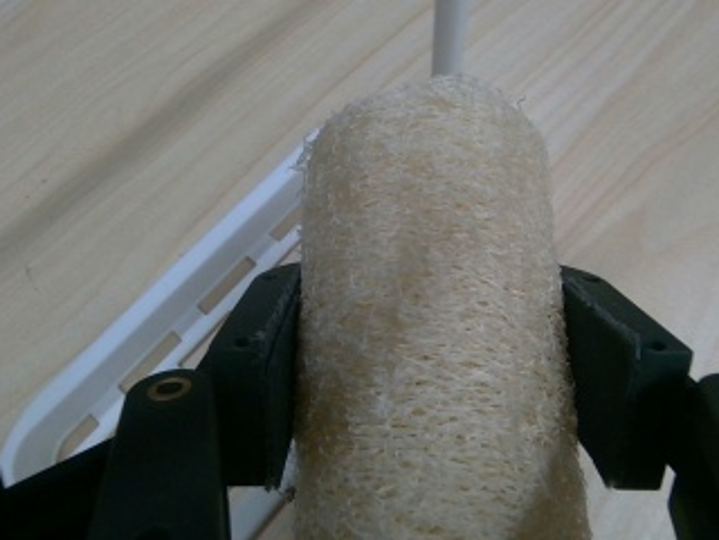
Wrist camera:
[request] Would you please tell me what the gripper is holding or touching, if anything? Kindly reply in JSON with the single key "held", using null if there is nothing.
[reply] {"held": "tan fibrous cylinder that looks like a loofah"}
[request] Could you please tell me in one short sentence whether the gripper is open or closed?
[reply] It is closed on an object, which keeps its jaws well apart.
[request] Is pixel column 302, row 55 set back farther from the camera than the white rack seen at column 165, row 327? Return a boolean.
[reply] true
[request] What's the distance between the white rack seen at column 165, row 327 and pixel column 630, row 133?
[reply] 16.6 centimetres
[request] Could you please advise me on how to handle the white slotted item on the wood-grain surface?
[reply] Grip it gently by its raised rim, and take care not to knock it or bend it.
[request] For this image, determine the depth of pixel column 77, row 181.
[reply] 17.6 centimetres
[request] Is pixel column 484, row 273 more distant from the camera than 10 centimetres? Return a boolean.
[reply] false
